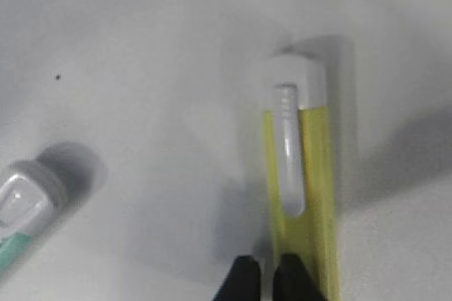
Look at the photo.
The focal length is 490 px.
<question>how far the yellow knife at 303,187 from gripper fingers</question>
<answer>roughly 2.3 cm</answer>
